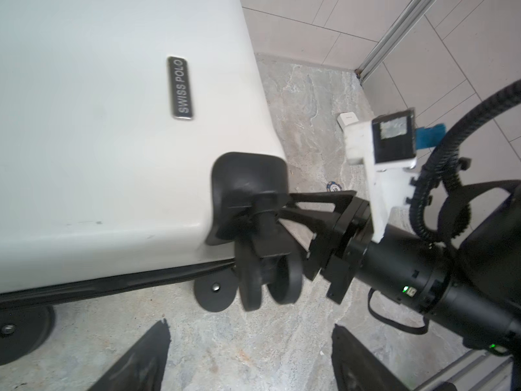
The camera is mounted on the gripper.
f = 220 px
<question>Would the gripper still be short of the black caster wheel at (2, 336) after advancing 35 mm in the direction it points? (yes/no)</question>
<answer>yes</answer>
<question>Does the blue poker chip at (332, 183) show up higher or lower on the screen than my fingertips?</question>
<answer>higher</answer>
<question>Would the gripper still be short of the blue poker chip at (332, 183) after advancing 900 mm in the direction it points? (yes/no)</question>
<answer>no</answer>
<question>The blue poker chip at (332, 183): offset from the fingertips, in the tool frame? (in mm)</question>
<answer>right by 187 mm; down by 85 mm; forward by 385 mm</answer>
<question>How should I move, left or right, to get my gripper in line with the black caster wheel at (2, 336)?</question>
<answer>left</answer>
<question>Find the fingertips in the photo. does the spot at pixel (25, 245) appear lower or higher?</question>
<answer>higher</answer>
